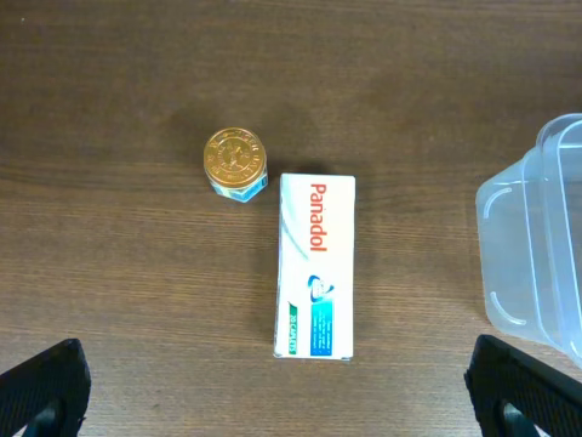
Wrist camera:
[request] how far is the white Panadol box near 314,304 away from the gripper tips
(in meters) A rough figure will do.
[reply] Around 0.16 m to the white Panadol box near 314,304.
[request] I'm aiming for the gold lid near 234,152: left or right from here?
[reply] My answer: left.
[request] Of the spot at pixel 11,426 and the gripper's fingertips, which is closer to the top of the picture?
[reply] The gripper's fingertips are closer to the top edge than the spot at pixel 11,426.
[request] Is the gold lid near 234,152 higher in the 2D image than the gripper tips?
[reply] Yes.
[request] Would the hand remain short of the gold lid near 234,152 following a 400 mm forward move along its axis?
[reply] no
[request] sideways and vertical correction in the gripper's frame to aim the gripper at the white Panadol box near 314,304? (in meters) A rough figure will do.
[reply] To line the gripper up with the white Panadol box near 314,304 in its own frame, it should move 0.02 m right and 0.09 m down.
